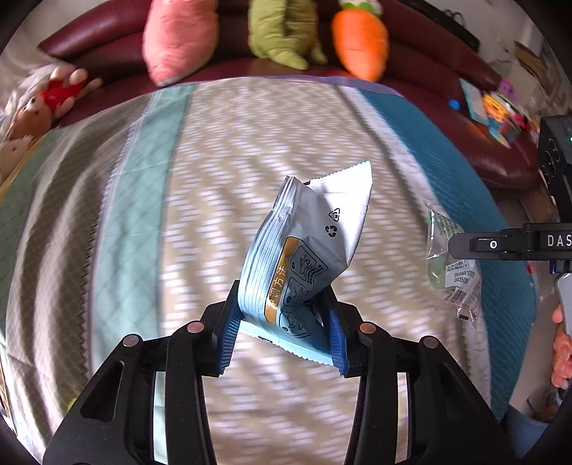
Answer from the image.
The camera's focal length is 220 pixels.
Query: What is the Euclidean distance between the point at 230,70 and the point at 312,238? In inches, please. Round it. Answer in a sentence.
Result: distance from the point at 230,70 to the point at 312,238 is roughly 26 inches
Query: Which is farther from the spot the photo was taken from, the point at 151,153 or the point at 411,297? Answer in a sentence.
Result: Of the point at 151,153 and the point at 411,297, the one farther from the camera is the point at 151,153.
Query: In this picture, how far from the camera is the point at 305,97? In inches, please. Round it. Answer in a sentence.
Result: The point at 305,97 has a depth from the camera of 14 inches.
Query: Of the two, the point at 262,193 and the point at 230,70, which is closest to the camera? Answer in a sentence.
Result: The nearer to the camera, of the point at 262,193 and the point at 230,70, is the point at 262,193.
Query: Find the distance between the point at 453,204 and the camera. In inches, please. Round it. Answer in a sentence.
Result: Relative to the camera, the point at 453,204 sits at a depth of 10 inches.
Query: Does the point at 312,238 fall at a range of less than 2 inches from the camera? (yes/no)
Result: no
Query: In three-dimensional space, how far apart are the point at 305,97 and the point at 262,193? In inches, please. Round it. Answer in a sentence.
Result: The estimated distance from the point at 262,193 to the point at 305,97 is 10 inches.
